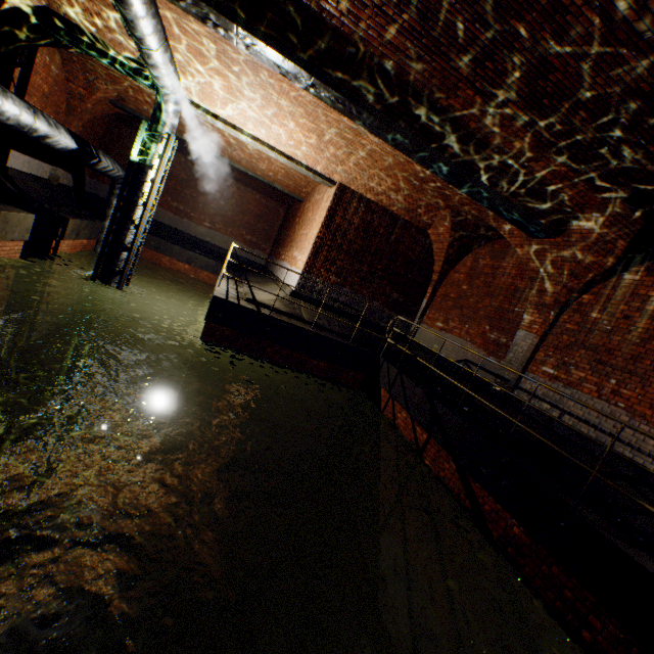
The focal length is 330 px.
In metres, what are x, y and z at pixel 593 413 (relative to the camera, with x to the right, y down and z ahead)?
(5.26, 1.71, 6.46)

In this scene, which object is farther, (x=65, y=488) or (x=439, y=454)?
(x=65, y=488)

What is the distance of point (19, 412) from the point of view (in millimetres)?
8570

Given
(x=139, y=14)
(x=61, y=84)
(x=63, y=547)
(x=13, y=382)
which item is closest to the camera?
(x=139, y=14)

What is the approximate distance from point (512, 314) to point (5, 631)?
38.8 ft

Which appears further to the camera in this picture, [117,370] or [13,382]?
[117,370]

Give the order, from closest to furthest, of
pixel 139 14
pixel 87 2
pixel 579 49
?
pixel 579 49
pixel 139 14
pixel 87 2

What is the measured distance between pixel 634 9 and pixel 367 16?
2780mm

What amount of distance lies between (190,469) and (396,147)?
9111 millimetres

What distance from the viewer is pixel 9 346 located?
955 centimetres

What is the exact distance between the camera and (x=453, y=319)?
431 inches

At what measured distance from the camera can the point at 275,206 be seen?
770 inches

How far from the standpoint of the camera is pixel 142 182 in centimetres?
888

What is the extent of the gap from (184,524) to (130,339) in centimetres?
1102

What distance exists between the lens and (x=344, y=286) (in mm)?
11438

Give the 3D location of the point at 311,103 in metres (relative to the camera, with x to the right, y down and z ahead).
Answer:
(-0.34, -4.73, 6.93)

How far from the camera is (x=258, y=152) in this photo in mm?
12367

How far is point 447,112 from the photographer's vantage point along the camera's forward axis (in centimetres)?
518

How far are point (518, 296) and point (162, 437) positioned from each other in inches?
407

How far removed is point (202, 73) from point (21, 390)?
31.8 ft

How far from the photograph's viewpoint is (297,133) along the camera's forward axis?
8.75 metres

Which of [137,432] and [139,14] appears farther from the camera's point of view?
[137,432]

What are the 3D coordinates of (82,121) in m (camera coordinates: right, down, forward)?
(-9.41, -7.92, 12.57)
